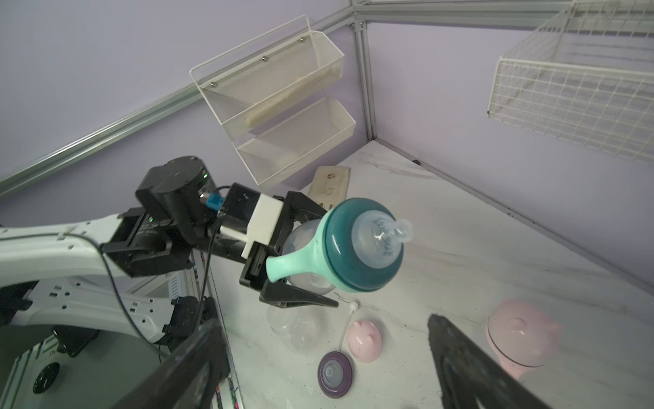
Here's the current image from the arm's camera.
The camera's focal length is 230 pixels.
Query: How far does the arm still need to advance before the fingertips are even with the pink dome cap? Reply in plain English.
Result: Roughly 0.117 meters ahead of the tips.
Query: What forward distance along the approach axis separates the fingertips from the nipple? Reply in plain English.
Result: Still 0.068 meters.
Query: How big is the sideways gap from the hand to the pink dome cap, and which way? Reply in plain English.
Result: My estimate is 0.235 meters right.
